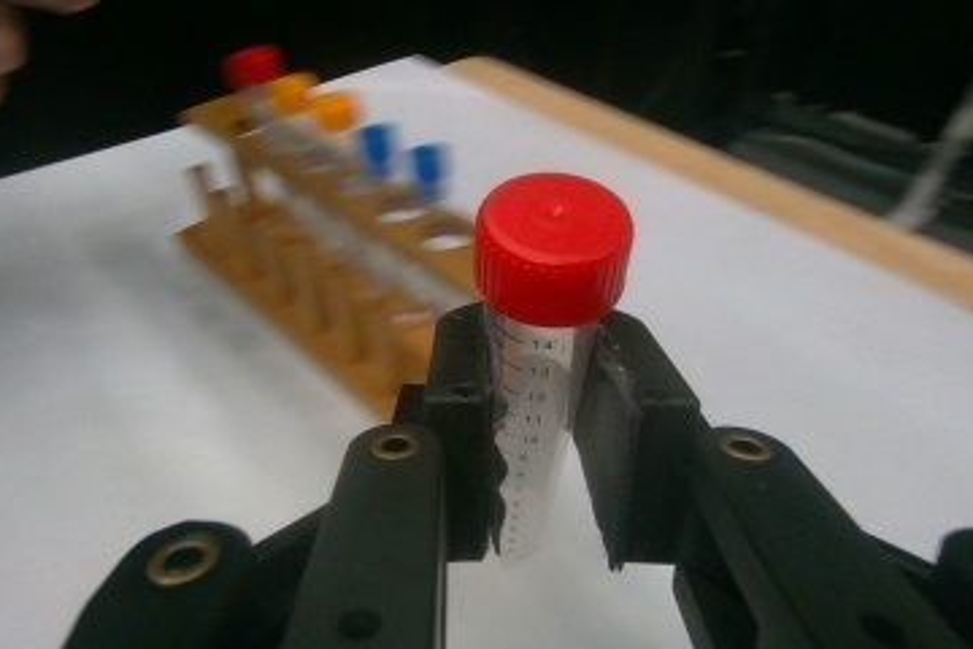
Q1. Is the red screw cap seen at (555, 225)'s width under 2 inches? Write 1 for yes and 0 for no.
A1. 1

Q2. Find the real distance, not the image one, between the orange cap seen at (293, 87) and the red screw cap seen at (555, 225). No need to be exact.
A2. Best guess: 9 inches.

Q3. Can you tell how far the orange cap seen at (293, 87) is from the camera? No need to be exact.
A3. Roughly 10 inches from the viewpoint.

